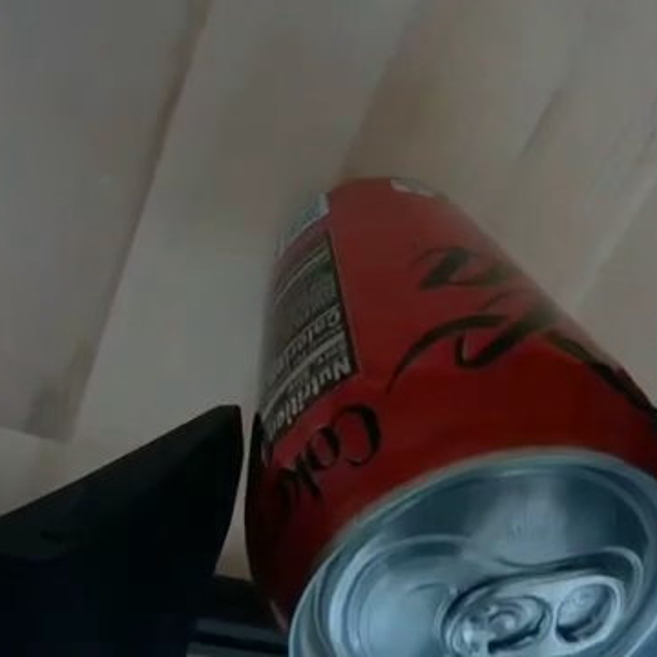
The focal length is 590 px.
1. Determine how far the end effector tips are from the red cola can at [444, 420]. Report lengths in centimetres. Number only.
3.9
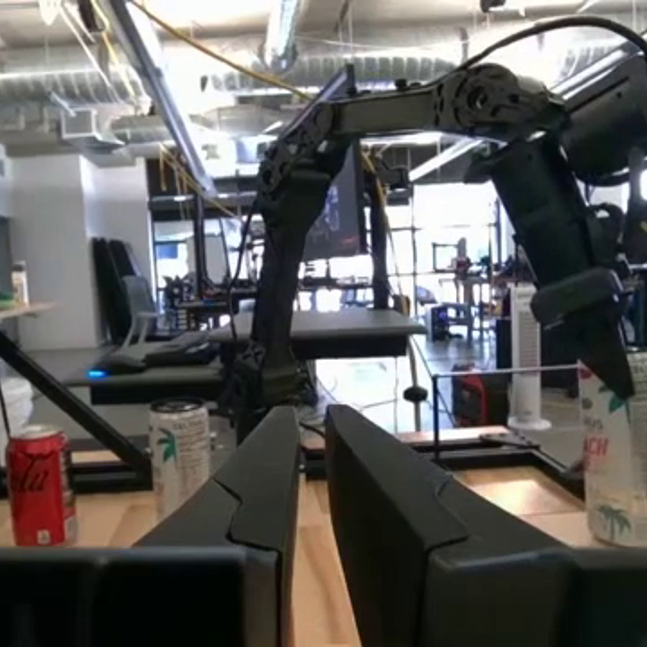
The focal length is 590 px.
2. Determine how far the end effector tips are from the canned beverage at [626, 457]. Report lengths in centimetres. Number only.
43.6
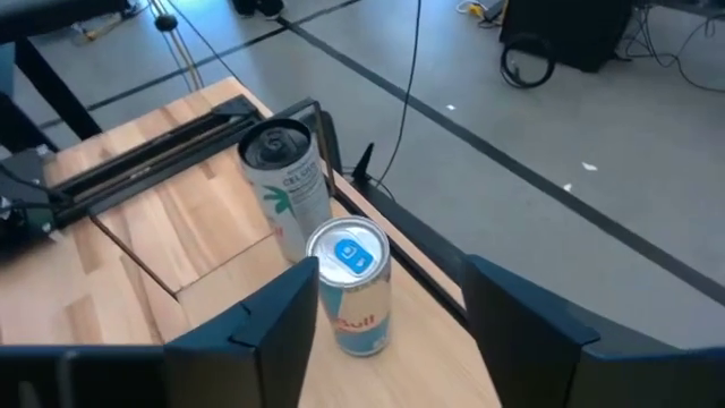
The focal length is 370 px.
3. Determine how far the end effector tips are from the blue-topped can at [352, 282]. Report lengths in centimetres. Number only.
11.2
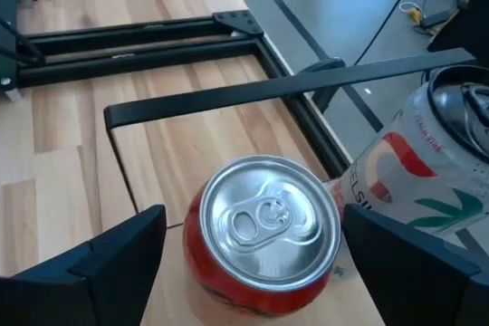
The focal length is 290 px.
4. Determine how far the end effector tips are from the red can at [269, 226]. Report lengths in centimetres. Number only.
0.6
